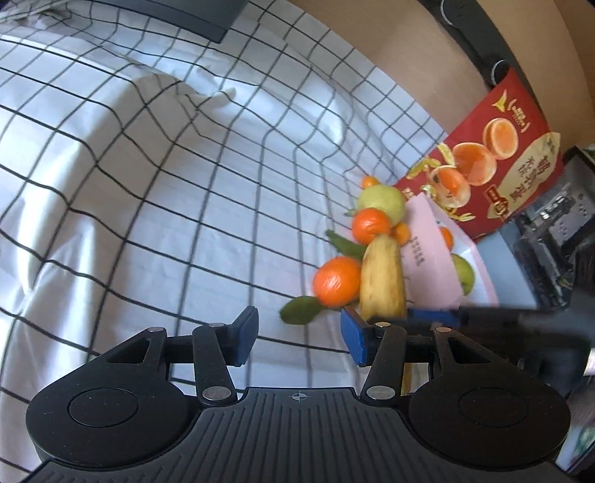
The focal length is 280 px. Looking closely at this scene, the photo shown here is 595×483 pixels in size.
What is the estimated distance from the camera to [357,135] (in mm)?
391

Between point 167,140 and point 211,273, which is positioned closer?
point 211,273

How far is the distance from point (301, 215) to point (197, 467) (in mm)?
260

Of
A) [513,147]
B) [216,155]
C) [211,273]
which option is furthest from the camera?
[513,147]

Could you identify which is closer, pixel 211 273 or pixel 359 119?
pixel 211 273

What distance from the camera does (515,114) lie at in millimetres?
316

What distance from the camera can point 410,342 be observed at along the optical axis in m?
0.089

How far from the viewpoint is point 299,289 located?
0.225 m

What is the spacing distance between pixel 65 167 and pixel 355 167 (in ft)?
1.237

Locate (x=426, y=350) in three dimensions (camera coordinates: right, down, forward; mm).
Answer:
(44, 36, 84)

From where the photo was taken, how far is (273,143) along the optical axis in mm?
337

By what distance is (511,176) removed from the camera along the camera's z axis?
37.9 centimetres

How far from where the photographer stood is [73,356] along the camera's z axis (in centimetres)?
9.5

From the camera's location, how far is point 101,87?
15.1 centimetres

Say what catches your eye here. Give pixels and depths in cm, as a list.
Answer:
- red package (491, 164): 37.3 cm

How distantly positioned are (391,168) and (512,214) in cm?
27.6

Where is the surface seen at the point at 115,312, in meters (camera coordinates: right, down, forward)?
(-0.100, 0.037, 0.126)

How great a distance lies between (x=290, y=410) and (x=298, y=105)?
1.206 ft
